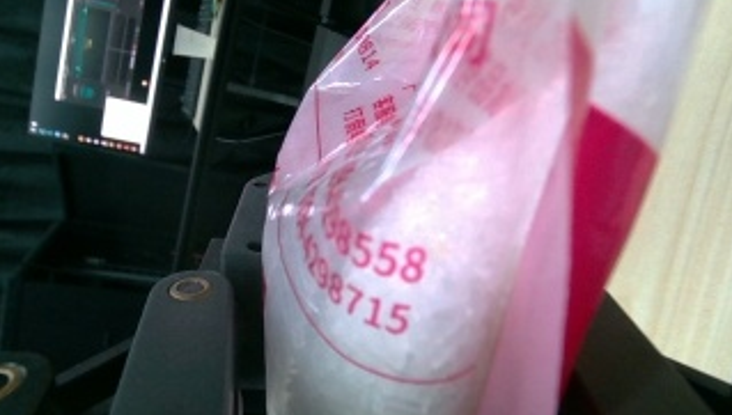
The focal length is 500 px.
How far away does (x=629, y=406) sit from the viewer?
0.060 meters

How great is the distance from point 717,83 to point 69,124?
2.049 m

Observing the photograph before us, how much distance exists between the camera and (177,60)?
185.0 centimetres

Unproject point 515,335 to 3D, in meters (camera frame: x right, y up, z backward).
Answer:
(0.017, -0.015, -0.060)

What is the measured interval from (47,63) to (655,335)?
6.835 feet

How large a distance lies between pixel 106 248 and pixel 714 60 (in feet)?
7.430

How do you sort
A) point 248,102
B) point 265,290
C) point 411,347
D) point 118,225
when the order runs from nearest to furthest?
point 411,347 → point 265,290 → point 248,102 → point 118,225

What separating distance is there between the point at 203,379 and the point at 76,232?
7.635ft

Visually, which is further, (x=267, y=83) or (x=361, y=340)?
(x=267, y=83)

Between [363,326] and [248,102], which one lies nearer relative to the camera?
[363,326]

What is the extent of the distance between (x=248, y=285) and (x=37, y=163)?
2.508 metres

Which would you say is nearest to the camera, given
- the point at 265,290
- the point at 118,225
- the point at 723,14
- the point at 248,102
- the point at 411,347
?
the point at 411,347

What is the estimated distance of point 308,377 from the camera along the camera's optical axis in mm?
69

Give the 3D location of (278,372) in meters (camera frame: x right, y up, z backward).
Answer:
(-0.013, -0.025, -0.075)

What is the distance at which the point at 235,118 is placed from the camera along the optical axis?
1.860m

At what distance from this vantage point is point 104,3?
1.741 metres

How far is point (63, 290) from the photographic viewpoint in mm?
1722

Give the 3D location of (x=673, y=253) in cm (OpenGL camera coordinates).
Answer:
(12.3, -1.9, -21.1)

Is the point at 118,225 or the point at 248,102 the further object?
the point at 118,225

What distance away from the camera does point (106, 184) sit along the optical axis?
6.557 feet

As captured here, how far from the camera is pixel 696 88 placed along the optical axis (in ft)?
0.703

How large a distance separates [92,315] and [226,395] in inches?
79.44

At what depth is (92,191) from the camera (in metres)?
1.997
